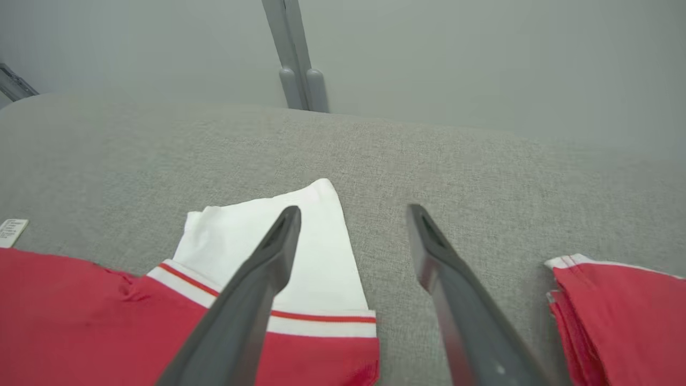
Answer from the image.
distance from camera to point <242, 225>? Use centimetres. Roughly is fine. 22 centimetres
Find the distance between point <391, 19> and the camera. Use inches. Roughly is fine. 19 inches
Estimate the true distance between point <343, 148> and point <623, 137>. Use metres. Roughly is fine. 0.69 metres
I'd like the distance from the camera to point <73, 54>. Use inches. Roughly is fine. 29 inches
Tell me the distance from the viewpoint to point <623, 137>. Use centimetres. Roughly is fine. 56 centimetres
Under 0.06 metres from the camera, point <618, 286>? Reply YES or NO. NO
